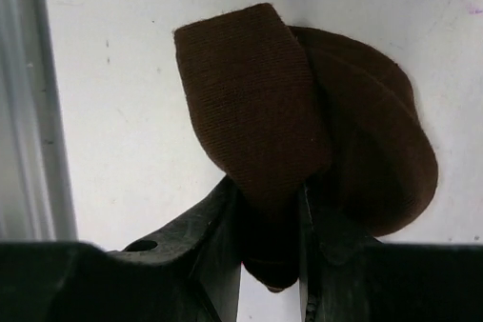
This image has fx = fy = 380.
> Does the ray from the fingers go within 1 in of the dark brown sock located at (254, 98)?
no
